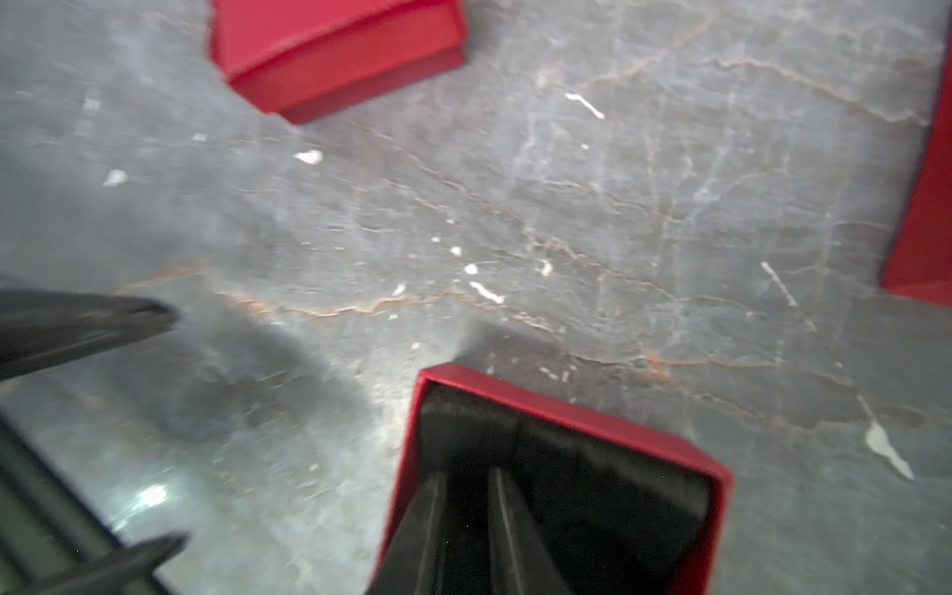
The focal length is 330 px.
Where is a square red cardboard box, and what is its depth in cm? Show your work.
Position in the image: (305, 56)
Endpoints: (213, 61), (463, 61)
Span in the image = 463 - 213 = 250 px
Physical span ≈ 9.0 cm
Distance from the camera = focal length · physical span / span in the image = 330 · 9.0 / 250 = 11.9 cm
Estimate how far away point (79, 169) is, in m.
0.181
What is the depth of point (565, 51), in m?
0.125
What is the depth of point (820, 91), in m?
0.106
